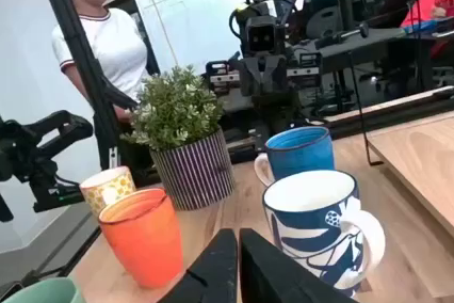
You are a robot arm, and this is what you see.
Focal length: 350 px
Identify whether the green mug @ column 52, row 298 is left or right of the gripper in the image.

left

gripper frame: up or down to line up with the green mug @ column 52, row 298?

down

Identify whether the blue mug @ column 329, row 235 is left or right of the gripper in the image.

right

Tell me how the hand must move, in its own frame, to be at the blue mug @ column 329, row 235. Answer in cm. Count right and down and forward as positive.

(8.9, 8.2, 15.2)

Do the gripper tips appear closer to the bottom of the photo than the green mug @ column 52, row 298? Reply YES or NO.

NO

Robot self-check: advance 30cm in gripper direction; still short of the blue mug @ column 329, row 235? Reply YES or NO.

NO

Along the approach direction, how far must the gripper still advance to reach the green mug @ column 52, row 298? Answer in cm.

16.5

